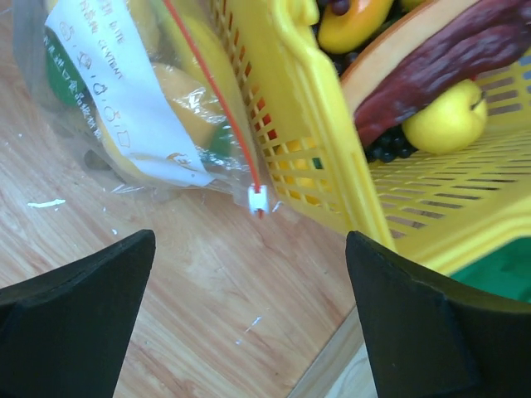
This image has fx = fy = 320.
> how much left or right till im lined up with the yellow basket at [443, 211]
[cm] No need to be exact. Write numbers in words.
Right twelve centimetres.
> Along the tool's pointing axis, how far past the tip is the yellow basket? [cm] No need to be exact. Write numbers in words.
Five centimetres.
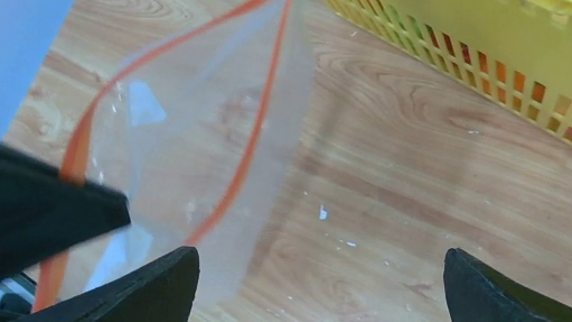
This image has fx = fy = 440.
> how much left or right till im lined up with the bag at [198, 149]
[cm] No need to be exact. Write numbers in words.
Left fifteen centimetres.
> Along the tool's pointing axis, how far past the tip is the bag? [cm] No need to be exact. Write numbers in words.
Twenty-eight centimetres.
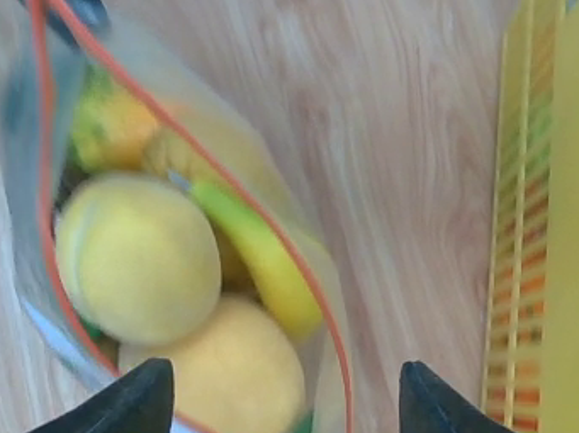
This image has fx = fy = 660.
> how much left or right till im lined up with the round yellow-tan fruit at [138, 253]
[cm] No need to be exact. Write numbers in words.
Left six centimetres.
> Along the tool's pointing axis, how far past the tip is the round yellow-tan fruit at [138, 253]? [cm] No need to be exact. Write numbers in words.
Eight centimetres.
